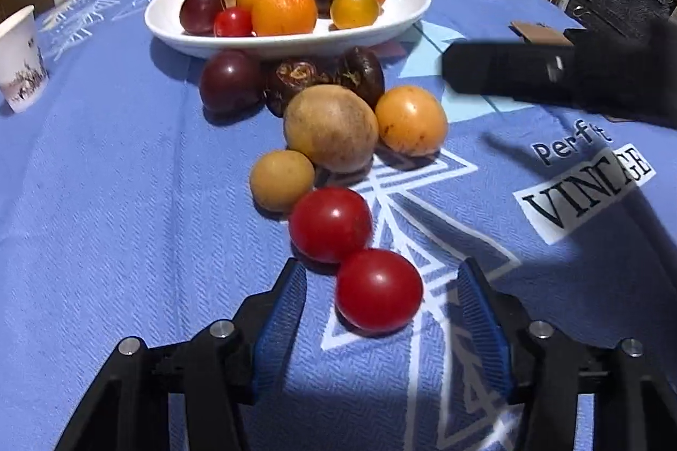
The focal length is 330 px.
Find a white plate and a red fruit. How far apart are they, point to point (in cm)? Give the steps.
White plate: at (407, 1), depth ≈ 27.8 cm
Red fruit: at (378, 289), depth ≈ 10.4 cm
Gap across the image ≈ 20.9 cm
Depth gap = 27.8 - 10.4 = 17.4 cm
Total distance = √(gap across the image² + depth gap²) = √(20.9² + 17.4²) = 27.2 cm
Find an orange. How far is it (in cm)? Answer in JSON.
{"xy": [288, 10], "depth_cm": 19.0}
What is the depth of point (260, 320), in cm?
7.9
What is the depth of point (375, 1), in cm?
22.5
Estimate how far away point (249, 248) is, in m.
0.13
